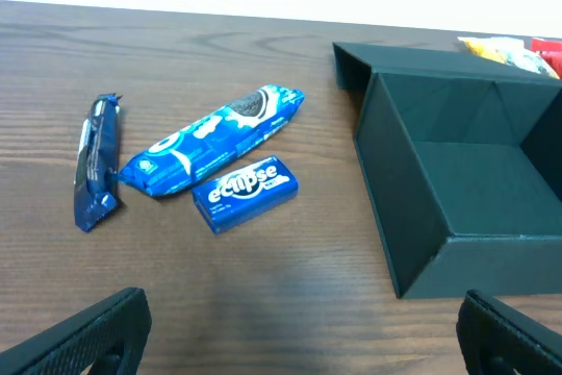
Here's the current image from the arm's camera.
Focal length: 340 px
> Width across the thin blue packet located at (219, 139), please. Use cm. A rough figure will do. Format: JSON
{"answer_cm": 4}
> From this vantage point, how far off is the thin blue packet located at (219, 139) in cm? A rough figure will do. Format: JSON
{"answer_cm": 28}
